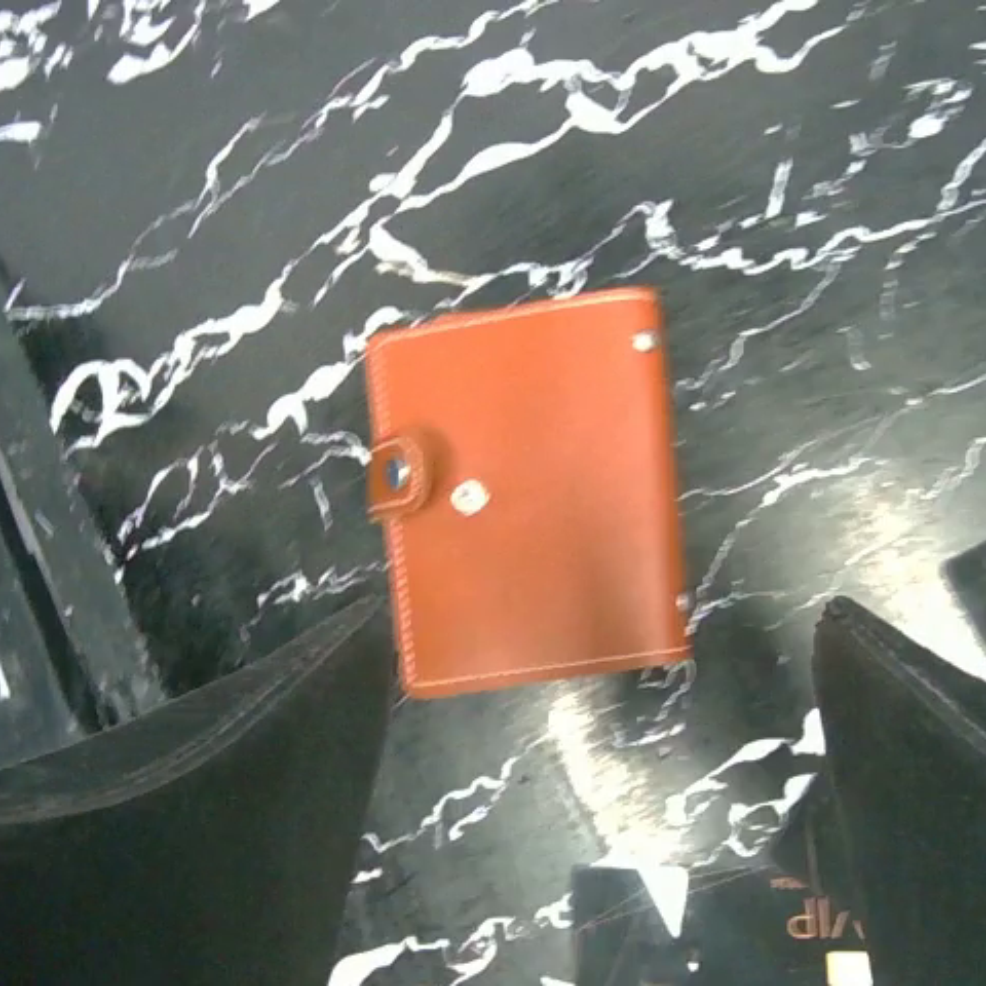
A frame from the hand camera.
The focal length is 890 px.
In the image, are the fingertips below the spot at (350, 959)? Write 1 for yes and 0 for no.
0
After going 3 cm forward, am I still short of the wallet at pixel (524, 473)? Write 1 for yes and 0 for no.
1
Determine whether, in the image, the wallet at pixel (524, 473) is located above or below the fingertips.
above
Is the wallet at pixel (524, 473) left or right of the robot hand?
left
